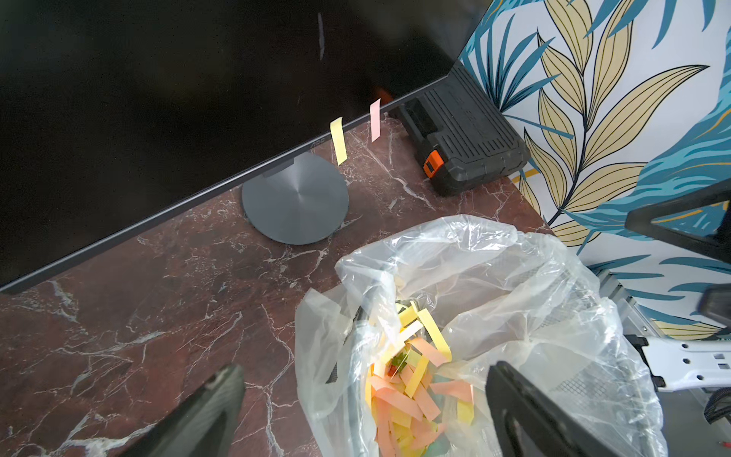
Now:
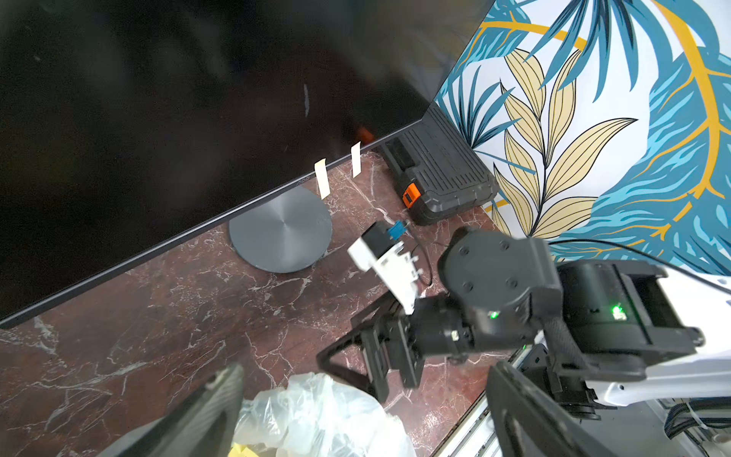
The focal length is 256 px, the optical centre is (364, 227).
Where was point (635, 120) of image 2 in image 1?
[705, 67]
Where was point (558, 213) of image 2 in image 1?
[597, 182]
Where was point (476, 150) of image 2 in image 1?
[505, 114]
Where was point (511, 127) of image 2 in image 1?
[547, 85]
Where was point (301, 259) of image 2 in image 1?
[317, 231]
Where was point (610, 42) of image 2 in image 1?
out of view
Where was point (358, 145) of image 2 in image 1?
[377, 103]
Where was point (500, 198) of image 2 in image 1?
[530, 168]
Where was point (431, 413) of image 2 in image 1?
hidden
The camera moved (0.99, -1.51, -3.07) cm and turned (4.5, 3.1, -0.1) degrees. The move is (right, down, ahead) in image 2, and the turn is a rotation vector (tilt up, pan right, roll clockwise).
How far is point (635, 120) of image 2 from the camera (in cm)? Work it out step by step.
In image 1: (705, 67)
Lens distortion: small, but non-square pixels can throw off triangulation
Depth ~ 49.7 cm
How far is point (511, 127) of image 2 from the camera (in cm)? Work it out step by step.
In image 1: (547, 85)
Lens distortion: small, but non-square pixels can throw off triangulation
Depth ~ 68.3 cm
